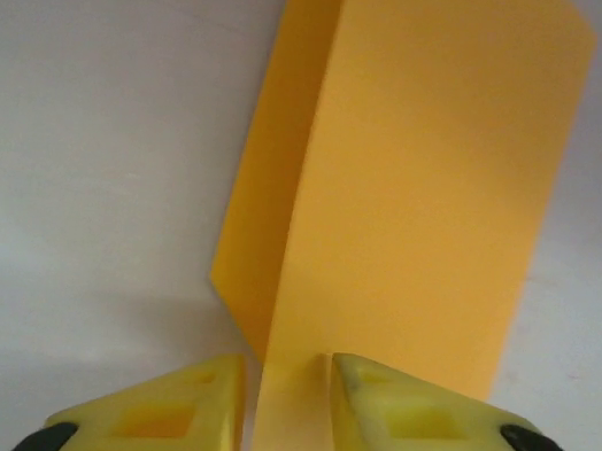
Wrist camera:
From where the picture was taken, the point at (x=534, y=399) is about 166 mm away.
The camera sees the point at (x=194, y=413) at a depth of 68 mm.
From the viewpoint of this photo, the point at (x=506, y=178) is 124 mm away.
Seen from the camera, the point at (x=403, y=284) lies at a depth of 109 mm.
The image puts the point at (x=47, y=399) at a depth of 118 mm.
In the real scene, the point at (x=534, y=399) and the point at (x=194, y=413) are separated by 144 mm, point to point.
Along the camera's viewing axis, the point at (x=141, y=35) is 106 mm out.
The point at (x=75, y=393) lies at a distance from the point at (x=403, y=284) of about 92 mm.
